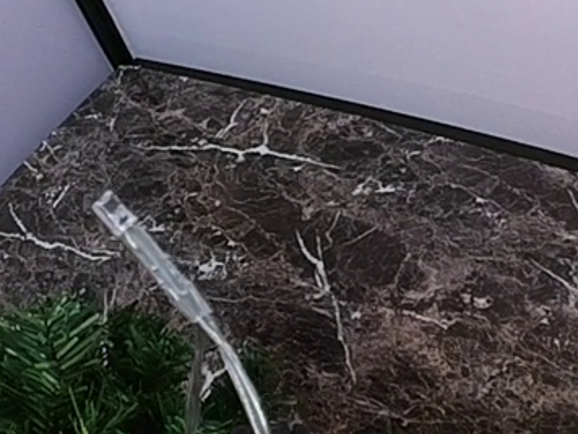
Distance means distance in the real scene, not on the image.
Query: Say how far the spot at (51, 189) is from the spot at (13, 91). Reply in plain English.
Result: Around 19.5 cm.
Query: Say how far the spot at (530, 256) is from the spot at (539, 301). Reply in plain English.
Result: Around 4.7 cm.
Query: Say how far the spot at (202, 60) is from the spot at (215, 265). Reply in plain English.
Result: Around 37.1 cm.
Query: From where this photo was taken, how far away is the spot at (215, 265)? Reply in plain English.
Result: 55.5 cm from the camera.
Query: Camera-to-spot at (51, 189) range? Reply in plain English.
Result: It's about 70.2 cm away.
